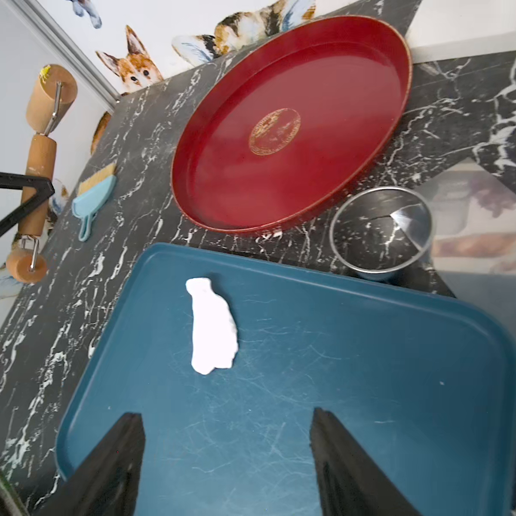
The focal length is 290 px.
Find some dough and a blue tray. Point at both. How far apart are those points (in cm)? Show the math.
Dough: pixel (215, 328), depth ≈ 28.4 cm
Blue tray: pixel (396, 357), depth ≈ 20.6 cm
Gap across the image ≈ 13.2 cm
Depth gap = 28.4 - 20.6 = 7.8 cm
Straight-line distance = √(gap across the image² + depth gap²) = √(13.2² + 7.8²) = 15.3 cm
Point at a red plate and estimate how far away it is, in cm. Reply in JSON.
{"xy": [298, 117], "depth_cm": 36.3}
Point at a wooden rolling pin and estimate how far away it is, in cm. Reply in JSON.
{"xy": [55, 88], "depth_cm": 26.7}
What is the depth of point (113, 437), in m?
0.079
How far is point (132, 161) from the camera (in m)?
0.561
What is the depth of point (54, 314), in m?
0.486
